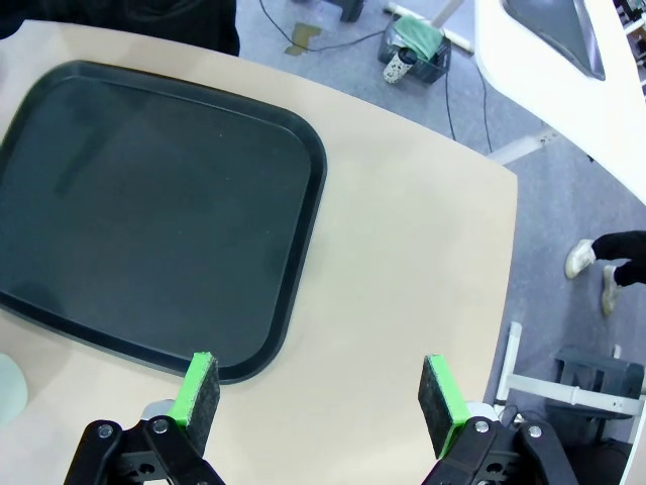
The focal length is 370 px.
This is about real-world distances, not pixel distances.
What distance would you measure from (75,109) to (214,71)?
157mm

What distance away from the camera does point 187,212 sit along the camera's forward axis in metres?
0.320

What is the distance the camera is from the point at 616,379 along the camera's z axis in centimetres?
112.1

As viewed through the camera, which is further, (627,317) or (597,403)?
(627,317)

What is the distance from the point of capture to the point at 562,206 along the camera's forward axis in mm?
1565

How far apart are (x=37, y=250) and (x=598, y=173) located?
7.941 ft

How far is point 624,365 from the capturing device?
1.131 metres

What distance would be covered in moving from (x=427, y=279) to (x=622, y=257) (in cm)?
158.7

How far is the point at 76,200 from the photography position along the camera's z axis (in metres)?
0.291

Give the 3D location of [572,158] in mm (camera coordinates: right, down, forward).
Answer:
(1367, -506, 1649)

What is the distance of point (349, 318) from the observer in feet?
1.152

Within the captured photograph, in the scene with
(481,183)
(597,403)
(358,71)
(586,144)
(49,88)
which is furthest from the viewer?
(358,71)

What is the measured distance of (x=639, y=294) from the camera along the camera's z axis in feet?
5.624

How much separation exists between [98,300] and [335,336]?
228 mm

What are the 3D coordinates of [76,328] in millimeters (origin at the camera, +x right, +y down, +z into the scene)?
(-229, 73, 275)

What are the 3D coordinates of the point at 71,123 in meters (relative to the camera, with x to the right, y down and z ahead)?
(-0.262, -0.129, 0.295)

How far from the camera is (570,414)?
141.8cm

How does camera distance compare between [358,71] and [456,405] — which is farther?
[358,71]

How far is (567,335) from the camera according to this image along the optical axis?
58.49 inches

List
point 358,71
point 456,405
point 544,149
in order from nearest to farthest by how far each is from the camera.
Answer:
point 456,405 < point 358,71 < point 544,149

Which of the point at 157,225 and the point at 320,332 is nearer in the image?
the point at 157,225

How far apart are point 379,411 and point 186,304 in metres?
0.218

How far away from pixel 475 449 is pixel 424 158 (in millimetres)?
364
